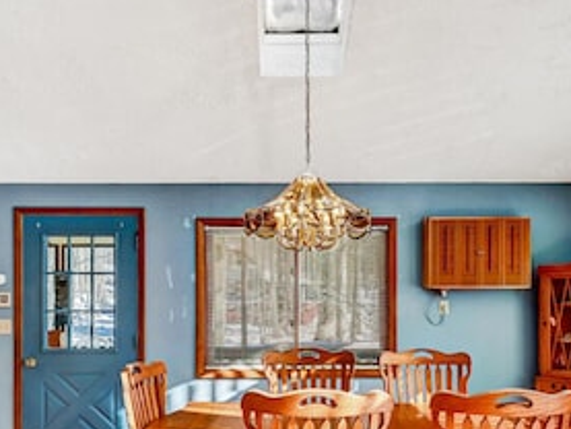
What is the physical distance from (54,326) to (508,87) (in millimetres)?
3544

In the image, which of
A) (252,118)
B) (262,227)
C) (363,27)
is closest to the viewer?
(262,227)

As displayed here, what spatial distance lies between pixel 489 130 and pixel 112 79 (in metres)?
2.39

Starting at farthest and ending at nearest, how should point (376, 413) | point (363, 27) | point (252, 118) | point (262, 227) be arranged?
point (252, 118), point (363, 27), point (262, 227), point (376, 413)

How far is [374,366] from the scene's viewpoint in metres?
4.51

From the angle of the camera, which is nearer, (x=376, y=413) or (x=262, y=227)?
(x=376, y=413)

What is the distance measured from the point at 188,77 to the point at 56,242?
186 cm

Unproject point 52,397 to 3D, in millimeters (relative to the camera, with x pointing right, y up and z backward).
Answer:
(-1773, -1393, -4464)

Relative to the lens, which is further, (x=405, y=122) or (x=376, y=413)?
(x=405, y=122)

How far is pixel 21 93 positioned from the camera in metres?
3.66

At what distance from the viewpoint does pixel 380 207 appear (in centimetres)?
470

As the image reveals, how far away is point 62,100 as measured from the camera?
3.72m

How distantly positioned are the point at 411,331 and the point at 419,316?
127mm

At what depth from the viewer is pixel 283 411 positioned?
200cm

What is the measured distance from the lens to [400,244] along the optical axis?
4663 millimetres

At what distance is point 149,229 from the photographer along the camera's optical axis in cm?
462

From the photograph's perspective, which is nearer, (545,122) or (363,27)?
(363,27)

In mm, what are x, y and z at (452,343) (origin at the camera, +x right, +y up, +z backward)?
(1265, -992, -4572)

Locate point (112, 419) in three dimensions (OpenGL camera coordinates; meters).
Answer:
(-1.31, -1.56, -4.44)

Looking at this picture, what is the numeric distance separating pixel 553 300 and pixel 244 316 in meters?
2.30

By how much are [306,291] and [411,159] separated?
1255 mm

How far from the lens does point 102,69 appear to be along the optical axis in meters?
3.50

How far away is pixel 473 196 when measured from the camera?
4.71m
